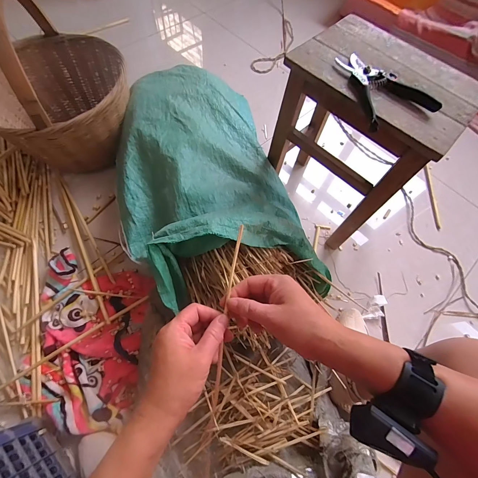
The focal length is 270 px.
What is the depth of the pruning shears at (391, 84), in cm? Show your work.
Opposite edges: (349, 57), (438, 111)
Physical size across the line of sight: about 19.8 cm
Size in pixels = sqrt((438 - 349)^2 + (111 - 57)^2) = 104 px
Distance from the camera = focal length * physical size / size in pixels = 270 * 19.8 / 104 = 51.4 cm
